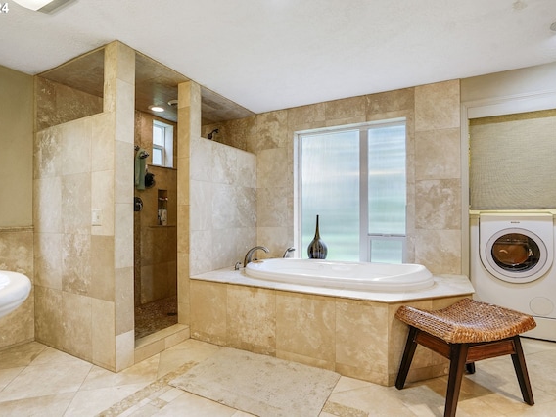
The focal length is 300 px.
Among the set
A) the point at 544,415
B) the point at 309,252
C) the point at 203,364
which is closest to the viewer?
the point at 544,415

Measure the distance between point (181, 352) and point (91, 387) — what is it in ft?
2.10

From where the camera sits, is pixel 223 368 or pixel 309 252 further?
pixel 309 252

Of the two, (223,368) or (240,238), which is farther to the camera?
(240,238)

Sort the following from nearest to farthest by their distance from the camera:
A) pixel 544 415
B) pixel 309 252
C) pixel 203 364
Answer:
1. pixel 544 415
2. pixel 203 364
3. pixel 309 252

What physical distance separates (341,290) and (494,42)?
212cm

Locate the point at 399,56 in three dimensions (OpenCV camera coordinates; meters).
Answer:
(0.96, -1.20, 2.38)

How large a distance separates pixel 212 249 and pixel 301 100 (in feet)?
6.18

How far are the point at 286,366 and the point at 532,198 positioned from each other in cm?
252

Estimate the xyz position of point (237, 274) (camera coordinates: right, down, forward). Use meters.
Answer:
(-0.38, 0.62, 2.82)

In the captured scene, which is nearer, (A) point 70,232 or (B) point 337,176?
(A) point 70,232

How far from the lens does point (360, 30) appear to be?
2.04 m

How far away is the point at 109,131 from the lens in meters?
2.16

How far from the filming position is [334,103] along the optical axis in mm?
3354

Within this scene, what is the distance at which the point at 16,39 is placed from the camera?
211 centimetres

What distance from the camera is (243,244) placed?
3504 millimetres

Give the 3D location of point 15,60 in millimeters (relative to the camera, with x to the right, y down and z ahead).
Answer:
(-2089, -1178, 2373)

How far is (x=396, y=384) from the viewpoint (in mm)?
1889

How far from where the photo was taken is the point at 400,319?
73.5 inches

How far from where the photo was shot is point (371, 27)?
201 cm

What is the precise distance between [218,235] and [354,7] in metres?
2.25

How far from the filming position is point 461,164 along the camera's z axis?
2.79 m

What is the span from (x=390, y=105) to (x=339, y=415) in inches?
108
